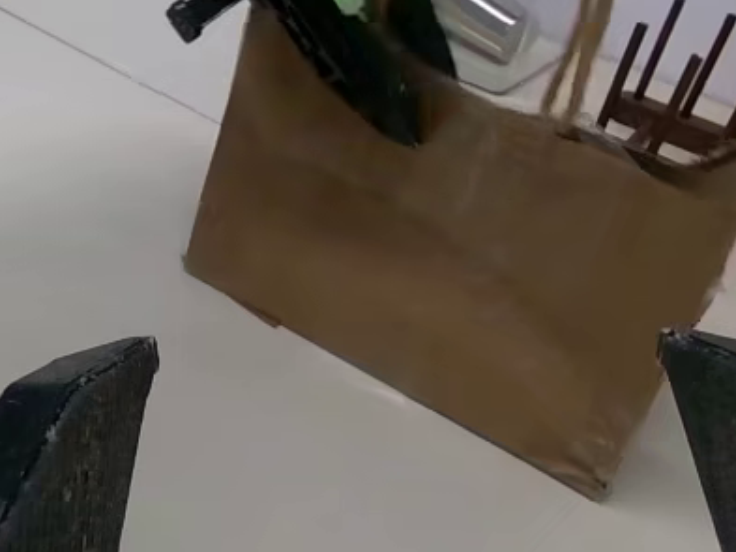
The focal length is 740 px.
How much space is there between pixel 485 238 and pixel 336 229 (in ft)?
0.201

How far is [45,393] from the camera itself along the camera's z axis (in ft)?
0.243

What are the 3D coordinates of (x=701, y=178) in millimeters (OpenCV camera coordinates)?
(106, -31, 240)

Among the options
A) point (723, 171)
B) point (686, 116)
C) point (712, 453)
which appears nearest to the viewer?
point (712, 453)

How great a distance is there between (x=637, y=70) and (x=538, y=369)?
0.469 meters

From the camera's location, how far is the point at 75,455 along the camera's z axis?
0.073 m

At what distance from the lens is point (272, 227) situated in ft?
1.018

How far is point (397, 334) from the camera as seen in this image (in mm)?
300

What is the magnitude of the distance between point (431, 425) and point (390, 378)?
0.026 m

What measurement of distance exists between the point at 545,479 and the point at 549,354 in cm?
4.9

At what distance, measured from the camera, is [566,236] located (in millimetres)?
262

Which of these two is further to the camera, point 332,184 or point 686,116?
point 686,116

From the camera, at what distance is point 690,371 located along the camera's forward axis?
0.321 ft

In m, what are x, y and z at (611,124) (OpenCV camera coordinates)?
(0.183, -0.114, 0.568)

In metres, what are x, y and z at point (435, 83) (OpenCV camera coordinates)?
(0.023, -0.067, 0.261)

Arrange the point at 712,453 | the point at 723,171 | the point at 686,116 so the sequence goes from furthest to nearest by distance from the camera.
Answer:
the point at 686,116 → the point at 723,171 → the point at 712,453

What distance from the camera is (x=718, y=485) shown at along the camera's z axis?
90mm

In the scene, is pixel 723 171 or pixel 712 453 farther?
pixel 723 171

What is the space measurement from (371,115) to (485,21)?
367 millimetres

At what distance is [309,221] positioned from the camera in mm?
303

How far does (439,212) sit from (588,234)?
54mm

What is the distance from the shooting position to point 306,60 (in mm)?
272

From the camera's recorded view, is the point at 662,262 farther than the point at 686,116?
No
